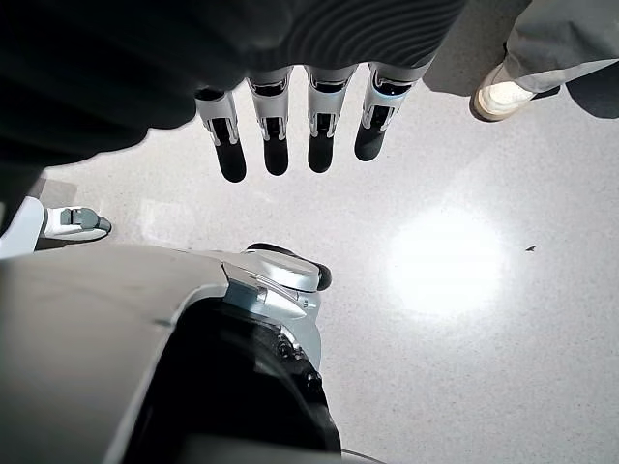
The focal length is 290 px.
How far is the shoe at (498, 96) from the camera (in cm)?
58.0
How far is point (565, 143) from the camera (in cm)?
58.7
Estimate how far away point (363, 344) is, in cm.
59.3
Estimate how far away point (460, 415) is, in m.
0.542
